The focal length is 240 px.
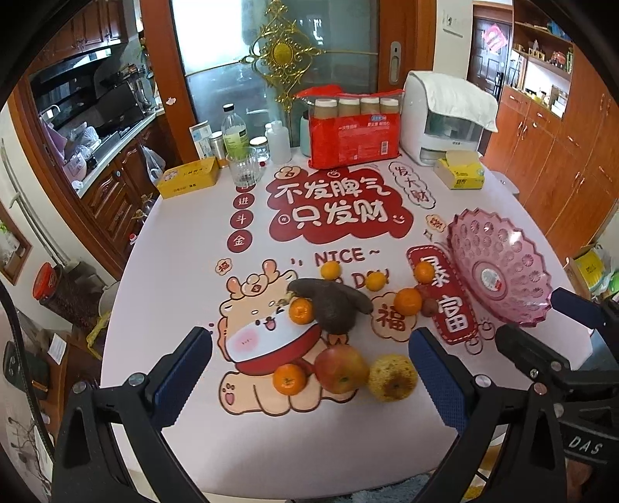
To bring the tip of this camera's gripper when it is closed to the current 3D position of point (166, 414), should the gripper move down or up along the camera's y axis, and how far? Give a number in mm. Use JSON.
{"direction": "down", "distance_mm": 20}

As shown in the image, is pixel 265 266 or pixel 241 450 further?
pixel 265 266

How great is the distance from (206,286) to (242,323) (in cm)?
10.8

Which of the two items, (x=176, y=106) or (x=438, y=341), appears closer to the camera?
(x=438, y=341)

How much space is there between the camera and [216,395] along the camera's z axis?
29.4cm

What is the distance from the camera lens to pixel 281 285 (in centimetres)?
40.4

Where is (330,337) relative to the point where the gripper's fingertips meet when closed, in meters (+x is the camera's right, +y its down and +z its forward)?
(0.034, 0.078, 0.215)

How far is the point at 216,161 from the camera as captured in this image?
63.2 centimetres

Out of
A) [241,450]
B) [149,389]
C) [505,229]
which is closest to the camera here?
[149,389]

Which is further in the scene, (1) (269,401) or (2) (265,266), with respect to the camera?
(2) (265,266)

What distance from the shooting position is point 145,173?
1.438 m

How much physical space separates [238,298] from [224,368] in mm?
123

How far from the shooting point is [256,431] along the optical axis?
0.263 meters

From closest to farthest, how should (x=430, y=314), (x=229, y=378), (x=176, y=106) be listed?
(x=229, y=378), (x=430, y=314), (x=176, y=106)

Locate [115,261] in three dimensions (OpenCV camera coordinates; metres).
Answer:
(-1.118, -0.004, 1.045)

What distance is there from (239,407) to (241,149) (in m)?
0.623

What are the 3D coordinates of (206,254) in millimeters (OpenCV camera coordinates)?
(-209, -16, 458)

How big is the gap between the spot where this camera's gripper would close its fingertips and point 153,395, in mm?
89

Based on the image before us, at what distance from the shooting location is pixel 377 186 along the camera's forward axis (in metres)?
0.564

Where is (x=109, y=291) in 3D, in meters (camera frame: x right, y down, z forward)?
(-1.296, 0.188, 1.146)

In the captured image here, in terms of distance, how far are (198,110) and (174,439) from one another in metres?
0.840

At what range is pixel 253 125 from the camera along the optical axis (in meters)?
0.607

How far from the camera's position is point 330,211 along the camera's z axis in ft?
1.679

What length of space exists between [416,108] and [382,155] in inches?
7.16

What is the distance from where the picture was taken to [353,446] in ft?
0.802

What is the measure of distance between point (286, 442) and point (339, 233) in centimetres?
38.2

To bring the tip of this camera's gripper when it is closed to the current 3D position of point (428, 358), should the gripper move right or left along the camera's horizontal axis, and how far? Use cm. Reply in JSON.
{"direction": "right", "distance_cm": 5.2}
